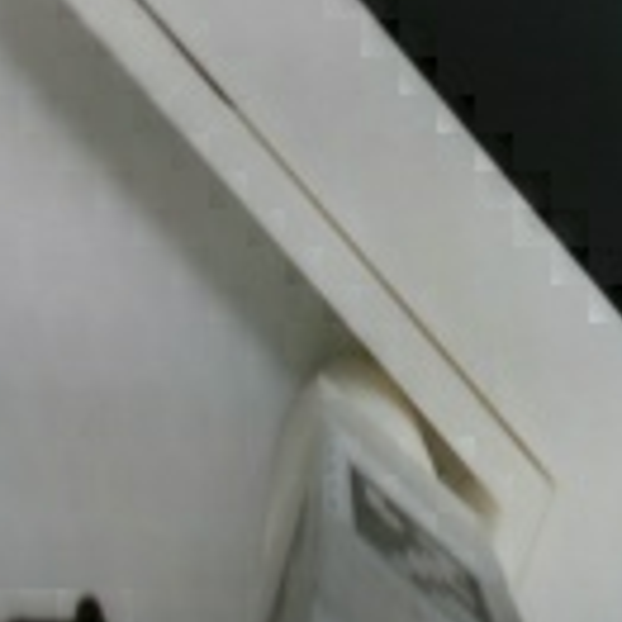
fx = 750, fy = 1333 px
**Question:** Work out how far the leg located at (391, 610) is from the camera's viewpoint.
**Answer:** I'd say 7.6 cm.

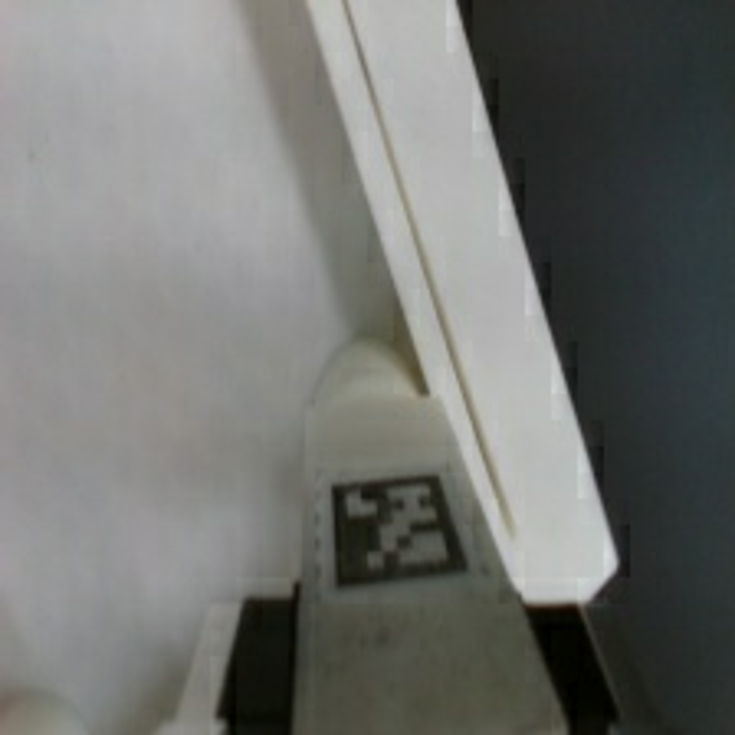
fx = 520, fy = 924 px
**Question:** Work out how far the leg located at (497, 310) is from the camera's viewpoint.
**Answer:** I'd say 12.2 cm.

